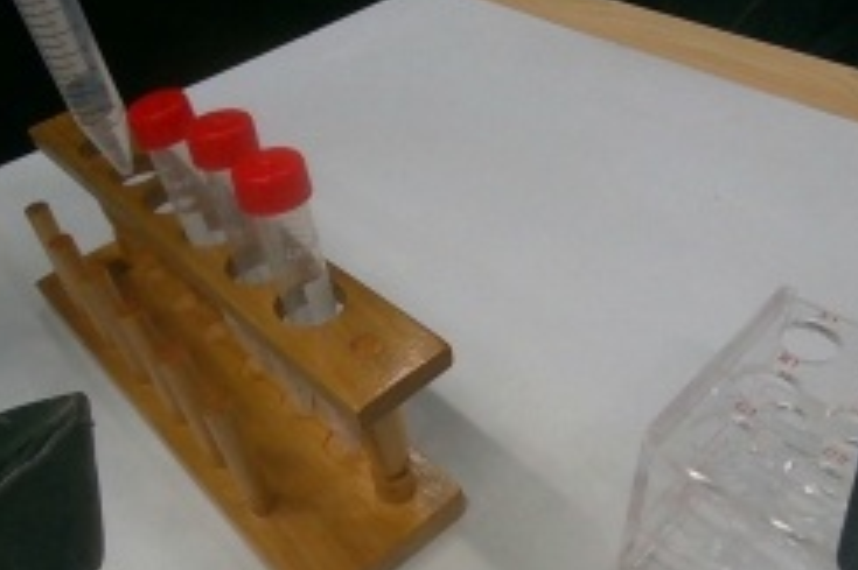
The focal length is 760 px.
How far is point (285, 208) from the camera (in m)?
0.205
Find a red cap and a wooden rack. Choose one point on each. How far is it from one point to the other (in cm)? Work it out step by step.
Red cap: pixel (271, 176), depth: about 20.0 cm
Wooden rack: pixel (271, 396), depth: about 30.7 cm
Gap across the image: about 6.3 cm
Depth gap = 30.7 - 20.0 = 10.7 cm
Straight-line distance = sqrt(gap across the image^2 + depth gap^2) = sqrt(6.3^2 + 10.7^2) = 12.4 cm
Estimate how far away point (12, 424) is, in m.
0.074
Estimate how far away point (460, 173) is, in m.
0.429
